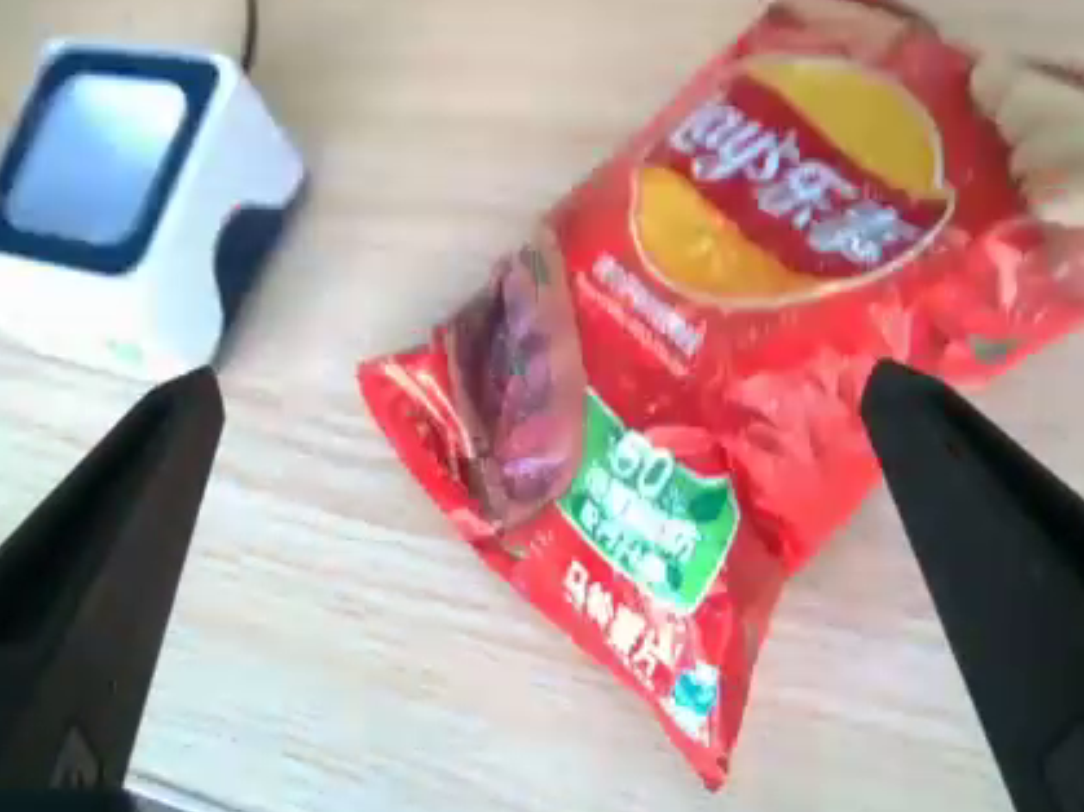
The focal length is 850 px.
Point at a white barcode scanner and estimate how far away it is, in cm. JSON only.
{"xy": [140, 195], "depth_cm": 30.4}
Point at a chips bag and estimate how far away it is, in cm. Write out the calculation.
Pixel: (893, 195)
Opposite edges: (523, 591), (1057, 68)
Apparent size = √((1057 − 523)² + (591 − 68)²) = 747 px
Physical size ≈ 19.9 cm
Distance from the camera = focal length × physical size ÷ apparent size = 850 × 19.9 ÷ 747 = 22.6 cm
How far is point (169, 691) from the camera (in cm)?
30.6
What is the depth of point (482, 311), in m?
0.28
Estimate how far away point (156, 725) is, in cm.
30.2
